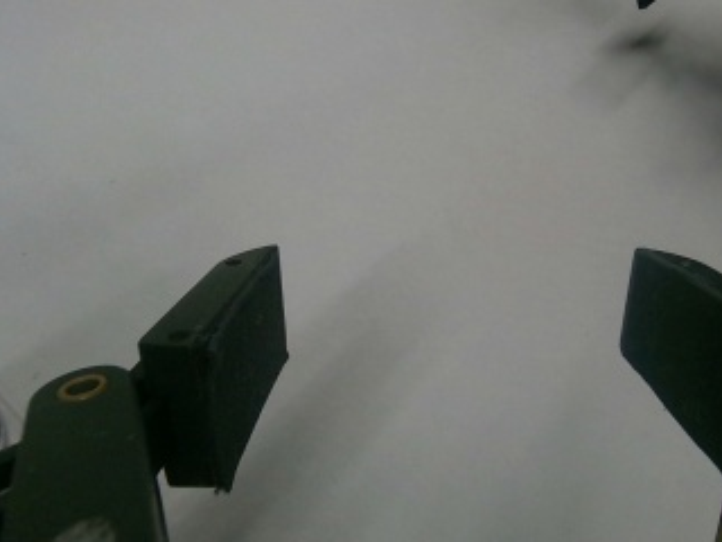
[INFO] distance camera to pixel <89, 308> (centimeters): 15
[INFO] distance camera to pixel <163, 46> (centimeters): 21
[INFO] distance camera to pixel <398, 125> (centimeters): 22
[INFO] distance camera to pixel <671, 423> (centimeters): 17
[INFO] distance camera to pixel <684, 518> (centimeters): 15
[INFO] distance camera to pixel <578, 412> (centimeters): 17
